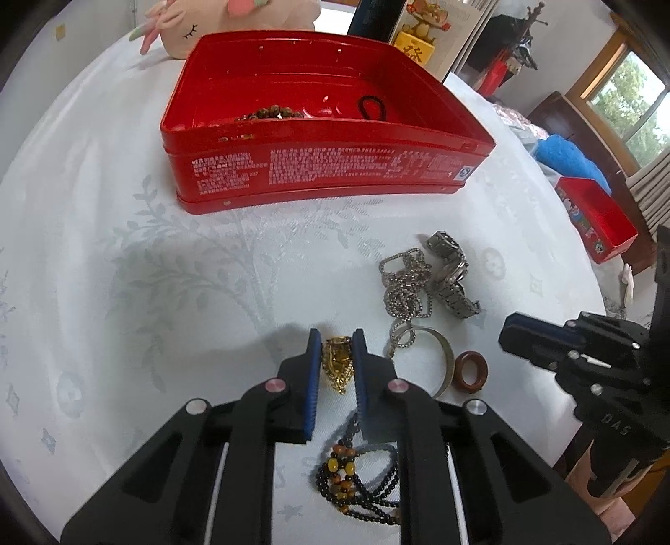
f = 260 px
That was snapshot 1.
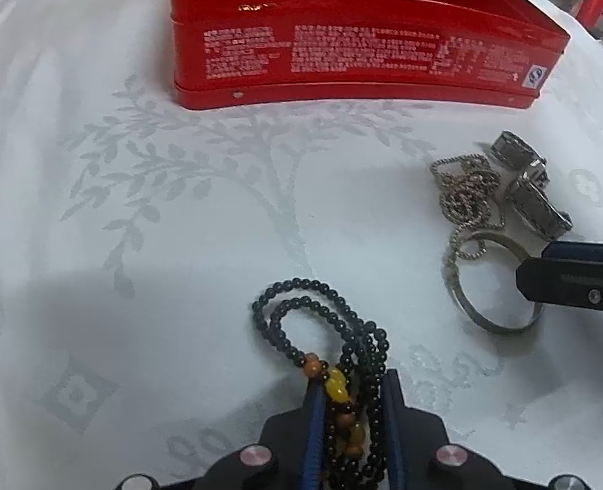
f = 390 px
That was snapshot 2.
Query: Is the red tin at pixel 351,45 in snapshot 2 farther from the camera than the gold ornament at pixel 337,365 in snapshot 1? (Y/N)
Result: Y
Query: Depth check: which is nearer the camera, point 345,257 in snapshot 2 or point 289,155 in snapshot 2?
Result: point 345,257 in snapshot 2
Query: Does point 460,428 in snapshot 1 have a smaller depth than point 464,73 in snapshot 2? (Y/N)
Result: Y
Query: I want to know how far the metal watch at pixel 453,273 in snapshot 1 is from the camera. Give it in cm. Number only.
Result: 15.8
